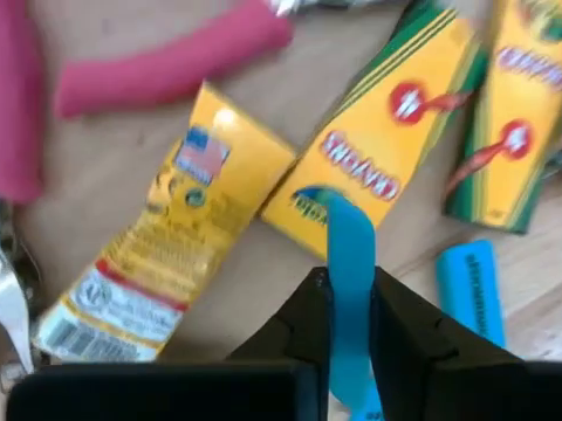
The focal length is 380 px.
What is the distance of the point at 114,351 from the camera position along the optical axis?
0.443ft

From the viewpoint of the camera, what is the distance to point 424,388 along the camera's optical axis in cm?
6.0

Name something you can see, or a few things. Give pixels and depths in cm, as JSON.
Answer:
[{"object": "light-blue oblong eraser block", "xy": [351, 263], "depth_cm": 9.1}, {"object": "yellow crayon boxes", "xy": [382, 130], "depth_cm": 13.6}]

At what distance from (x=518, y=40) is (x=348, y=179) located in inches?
3.40

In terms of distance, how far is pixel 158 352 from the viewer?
13.8 centimetres

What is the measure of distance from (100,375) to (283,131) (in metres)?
0.119

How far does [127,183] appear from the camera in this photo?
14.1 centimetres

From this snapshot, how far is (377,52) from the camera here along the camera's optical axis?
0.478 feet

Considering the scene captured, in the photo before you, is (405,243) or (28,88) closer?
(28,88)

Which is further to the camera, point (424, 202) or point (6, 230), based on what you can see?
point (424, 202)

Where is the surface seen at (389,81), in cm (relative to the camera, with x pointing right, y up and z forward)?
(3.9, 4.7, 13.4)

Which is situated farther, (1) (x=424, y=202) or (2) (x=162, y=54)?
(1) (x=424, y=202)

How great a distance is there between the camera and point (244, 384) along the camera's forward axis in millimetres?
35

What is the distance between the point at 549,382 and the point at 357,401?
7.4 centimetres

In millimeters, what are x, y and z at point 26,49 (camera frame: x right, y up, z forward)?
(-77, 49, 121)

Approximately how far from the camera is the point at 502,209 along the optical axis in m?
0.146

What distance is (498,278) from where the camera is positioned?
0.162 meters
